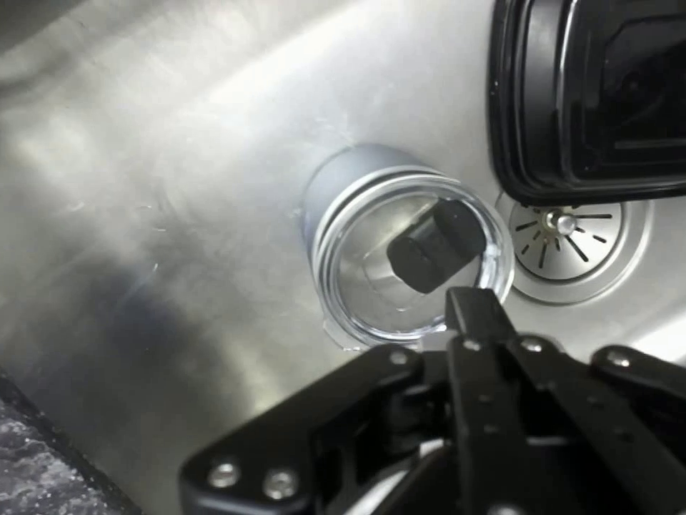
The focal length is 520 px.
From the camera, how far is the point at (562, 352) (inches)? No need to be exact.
About 5 inches.
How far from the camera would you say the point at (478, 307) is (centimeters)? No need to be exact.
Estimated at 15 centimeters.
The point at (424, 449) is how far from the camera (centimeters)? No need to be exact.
That's 12 centimeters.
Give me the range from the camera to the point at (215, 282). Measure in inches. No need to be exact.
Roughly 14 inches.
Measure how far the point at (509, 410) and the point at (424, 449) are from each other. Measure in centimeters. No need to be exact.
It comes to 4 centimeters.
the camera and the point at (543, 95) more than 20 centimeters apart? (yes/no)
yes
